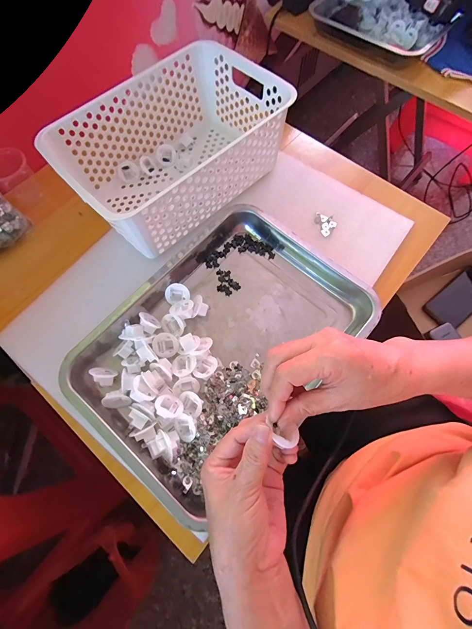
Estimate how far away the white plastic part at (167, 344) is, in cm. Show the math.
Endpoints: (151, 345), (179, 345)
True span ≈ 3.8 cm
Span in the image = 179 - 151 = 28 px
Focal length ≈ 290 px
Depth = focal length × true span / span in the image = 290 × 3.8 / 28 = 39.4 cm
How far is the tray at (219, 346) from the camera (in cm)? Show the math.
Endpoints: (305, 243), (123, 461)
True span ≈ 38.9 cm
Span in the image = √((305 - 123)² + (461 - 243)²) = 284 px
Depth = focal length × true span / span in the image = 290 × 38.9 / 284 = 39.7 cm
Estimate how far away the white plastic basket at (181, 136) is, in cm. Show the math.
Endpoints: (87, 205), (266, 69)
True span ≈ 36.1 cm
Span in the image = √((266 - 87)² + (205 - 69)²) = 225 px
Depth = focal length × true span / span in the image = 290 × 36.1 / 225 = 46.5 cm
